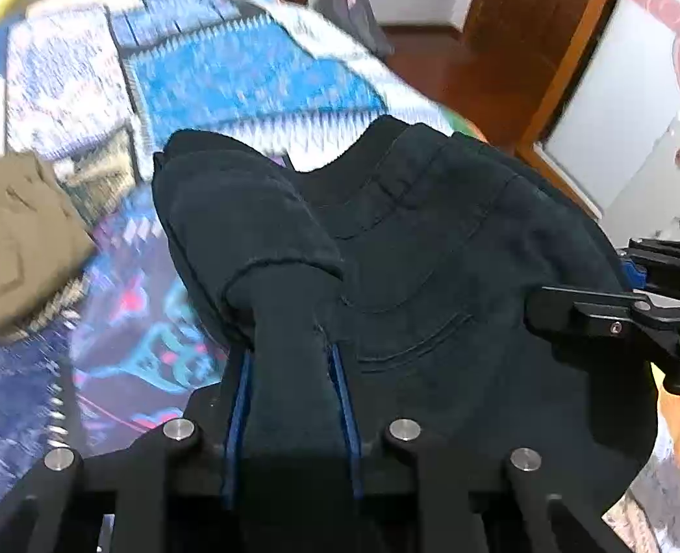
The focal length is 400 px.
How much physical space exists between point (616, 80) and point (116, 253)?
1.379 meters

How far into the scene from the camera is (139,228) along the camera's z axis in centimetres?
25.3

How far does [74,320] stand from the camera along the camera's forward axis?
237 mm

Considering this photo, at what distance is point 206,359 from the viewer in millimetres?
229

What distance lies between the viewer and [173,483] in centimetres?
6.3

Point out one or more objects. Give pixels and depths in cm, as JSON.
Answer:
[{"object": "patchwork quilt", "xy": [227, 75], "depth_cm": 39.7}]

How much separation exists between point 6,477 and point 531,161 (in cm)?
158.5

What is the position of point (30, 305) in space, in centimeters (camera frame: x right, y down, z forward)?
(-23.3, 2.6, 23.6)

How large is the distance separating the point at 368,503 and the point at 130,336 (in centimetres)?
20.5

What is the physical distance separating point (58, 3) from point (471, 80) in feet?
5.927

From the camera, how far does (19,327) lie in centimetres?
24.0

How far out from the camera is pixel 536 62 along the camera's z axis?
1.597m

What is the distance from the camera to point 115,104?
39.0cm

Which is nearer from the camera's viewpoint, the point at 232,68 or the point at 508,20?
the point at 232,68

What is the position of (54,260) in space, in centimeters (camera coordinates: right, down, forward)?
(-21.5, -1.0, 24.6)

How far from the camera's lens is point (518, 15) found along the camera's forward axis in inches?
61.22

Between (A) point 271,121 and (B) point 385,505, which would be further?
(A) point 271,121

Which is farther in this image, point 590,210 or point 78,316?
point 590,210
